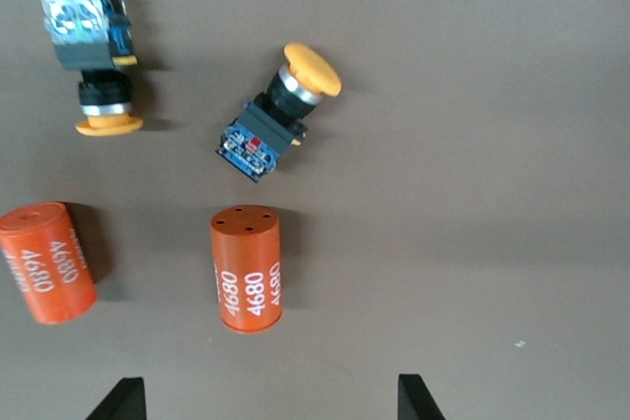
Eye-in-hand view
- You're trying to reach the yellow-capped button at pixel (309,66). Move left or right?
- Right
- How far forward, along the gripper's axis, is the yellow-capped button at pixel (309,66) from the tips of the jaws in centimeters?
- ~8.3 centimetres
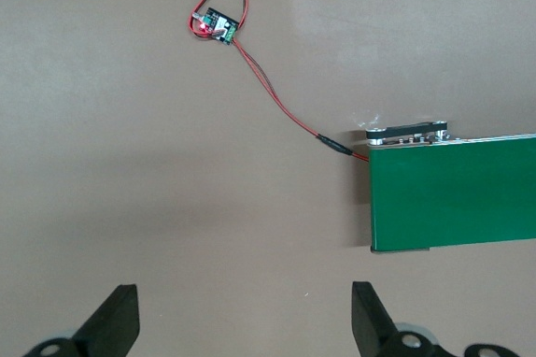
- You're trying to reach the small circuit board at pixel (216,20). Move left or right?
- Left
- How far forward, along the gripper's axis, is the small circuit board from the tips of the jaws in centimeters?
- ~37.1 centimetres
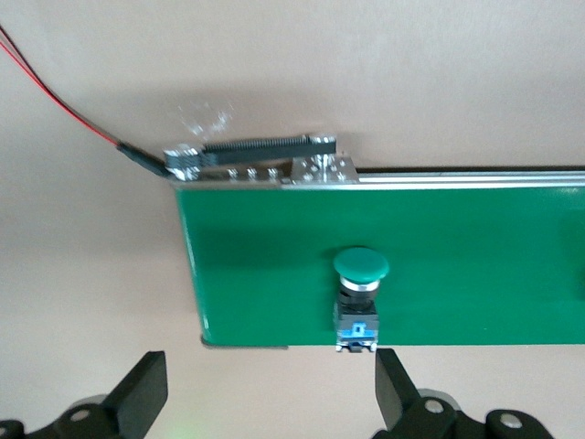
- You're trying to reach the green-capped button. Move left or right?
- Right
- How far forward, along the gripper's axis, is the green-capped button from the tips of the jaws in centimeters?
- ~10.1 centimetres
